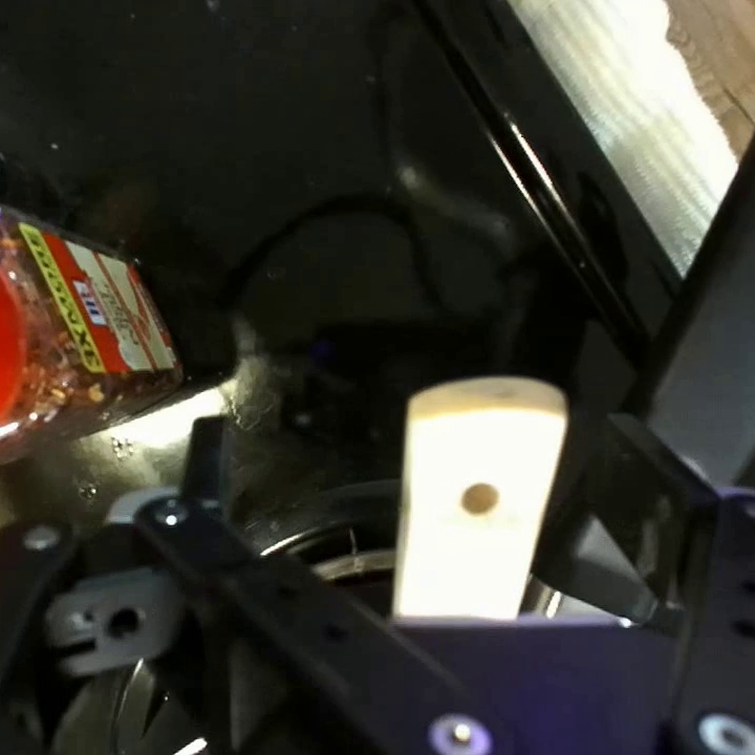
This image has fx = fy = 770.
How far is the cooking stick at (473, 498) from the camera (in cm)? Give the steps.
Real size ≈ 2.6 cm
Edges: (401, 494), (548, 504)
Apparent size = √((548 − 401)² + (504 − 494)²) = 147 px
Distance from the camera = focal length × real size ÷ apparent size = 770 × 2.6 ÷ 147 = 13.6 cm
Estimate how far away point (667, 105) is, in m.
0.327
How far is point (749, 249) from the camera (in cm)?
16.9
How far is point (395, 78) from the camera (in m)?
0.281
